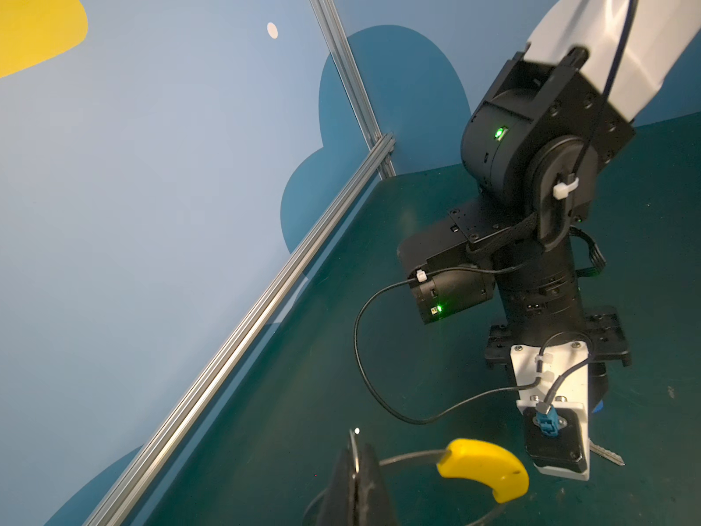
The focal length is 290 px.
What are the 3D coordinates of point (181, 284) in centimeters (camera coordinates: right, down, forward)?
(-28.3, 3.6, 49.3)

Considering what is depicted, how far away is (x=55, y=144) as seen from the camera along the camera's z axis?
0.383 meters

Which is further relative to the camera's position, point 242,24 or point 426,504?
point 242,24

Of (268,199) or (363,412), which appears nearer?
(363,412)

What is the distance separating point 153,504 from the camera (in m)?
0.430

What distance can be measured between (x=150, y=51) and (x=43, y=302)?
353 millimetres

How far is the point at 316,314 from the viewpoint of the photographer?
59.1 cm

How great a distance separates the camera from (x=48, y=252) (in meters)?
0.374

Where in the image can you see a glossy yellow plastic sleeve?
(482,470)

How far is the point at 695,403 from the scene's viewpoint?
257 mm

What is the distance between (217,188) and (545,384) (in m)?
0.542

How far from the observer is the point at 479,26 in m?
0.595

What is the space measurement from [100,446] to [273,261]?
38.5cm

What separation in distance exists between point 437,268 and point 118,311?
45.9 cm

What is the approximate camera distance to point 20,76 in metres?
0.363

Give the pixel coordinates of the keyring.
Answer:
(414, 454)

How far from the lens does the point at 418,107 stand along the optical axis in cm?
74.3

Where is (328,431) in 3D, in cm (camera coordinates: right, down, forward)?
(-3.1, 22.3, 39.8)

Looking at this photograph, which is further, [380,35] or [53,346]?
[380,35]
